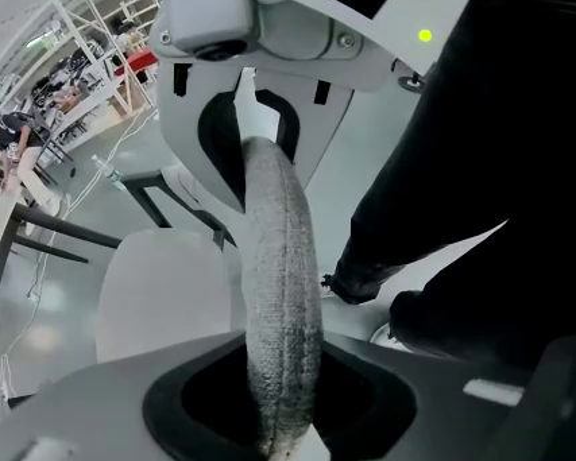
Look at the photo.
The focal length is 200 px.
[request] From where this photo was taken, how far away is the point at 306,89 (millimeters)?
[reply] 87
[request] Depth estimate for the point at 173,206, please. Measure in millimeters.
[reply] 1133
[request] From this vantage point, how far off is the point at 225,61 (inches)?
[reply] 2.8
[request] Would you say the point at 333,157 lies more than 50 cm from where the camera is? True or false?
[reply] true
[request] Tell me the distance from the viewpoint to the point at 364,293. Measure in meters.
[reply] 0.665
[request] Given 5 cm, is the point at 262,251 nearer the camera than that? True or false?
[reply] false
